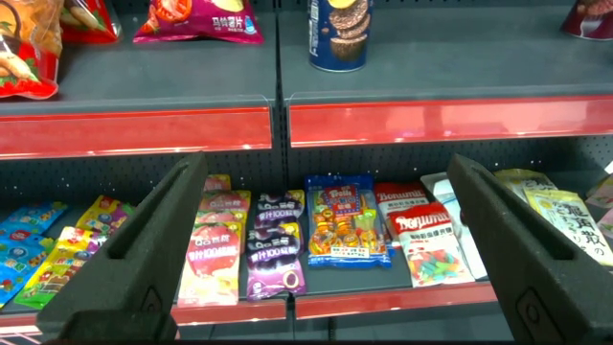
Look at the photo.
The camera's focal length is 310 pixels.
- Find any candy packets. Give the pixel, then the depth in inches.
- x=334, y=220, 26 inches
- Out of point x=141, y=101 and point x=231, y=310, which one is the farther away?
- Point x=231, y=310.
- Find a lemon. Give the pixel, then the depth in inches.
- Not found.
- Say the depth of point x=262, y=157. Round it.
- 29 inches.
